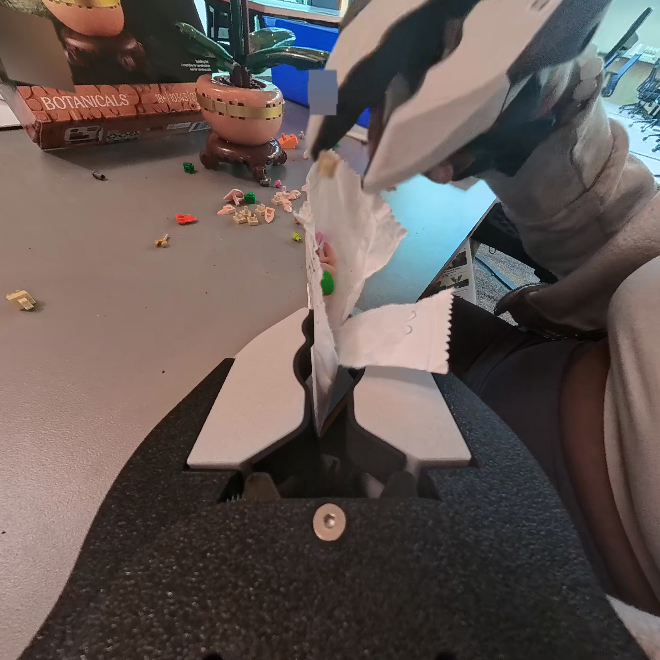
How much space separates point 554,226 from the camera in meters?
0.230

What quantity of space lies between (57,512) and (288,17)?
2877mm

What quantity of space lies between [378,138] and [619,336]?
199 mm

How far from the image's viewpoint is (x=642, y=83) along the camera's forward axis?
169.13 inches

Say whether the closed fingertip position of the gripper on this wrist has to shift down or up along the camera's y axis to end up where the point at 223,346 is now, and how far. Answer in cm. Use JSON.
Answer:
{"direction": "down", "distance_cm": 1.8}

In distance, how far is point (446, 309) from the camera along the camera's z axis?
0.083 m

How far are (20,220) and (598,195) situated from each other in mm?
421

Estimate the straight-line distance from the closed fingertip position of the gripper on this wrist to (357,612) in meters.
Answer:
0.115

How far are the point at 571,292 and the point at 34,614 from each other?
14.72 inches

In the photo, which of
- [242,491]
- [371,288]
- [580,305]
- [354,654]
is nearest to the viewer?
[354,654]

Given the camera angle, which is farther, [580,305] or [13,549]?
[580,305]

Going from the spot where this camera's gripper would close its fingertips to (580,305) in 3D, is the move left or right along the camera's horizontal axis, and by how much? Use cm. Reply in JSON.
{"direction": "right", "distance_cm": 23.4}

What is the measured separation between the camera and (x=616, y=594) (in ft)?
0.508

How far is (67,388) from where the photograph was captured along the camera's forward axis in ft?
0.422

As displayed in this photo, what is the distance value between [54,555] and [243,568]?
9.9 cm

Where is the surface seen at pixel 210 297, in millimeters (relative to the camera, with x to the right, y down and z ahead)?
(-77, -21, 179)

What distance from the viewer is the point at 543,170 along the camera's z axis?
0.194 meters

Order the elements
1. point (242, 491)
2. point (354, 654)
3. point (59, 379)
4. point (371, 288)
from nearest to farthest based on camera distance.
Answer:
point (354, 654) → point (242, 491) → point (59, 379) → point (371, 288)

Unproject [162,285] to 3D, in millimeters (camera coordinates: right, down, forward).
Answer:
(-109, -29, 179)

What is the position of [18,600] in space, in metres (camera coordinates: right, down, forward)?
(-0.096, 0.083, 0.085)

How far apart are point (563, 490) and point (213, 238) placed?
1.011 ft

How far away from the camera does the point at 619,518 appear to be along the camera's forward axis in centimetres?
15.8

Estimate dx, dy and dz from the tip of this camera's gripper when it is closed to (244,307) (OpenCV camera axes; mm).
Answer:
(-55, -6, 34)

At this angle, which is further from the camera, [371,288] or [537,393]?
[537,393]

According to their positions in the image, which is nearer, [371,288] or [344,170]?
[344,170]

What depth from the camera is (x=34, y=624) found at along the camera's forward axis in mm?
83

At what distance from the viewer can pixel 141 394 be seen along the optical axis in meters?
0.132
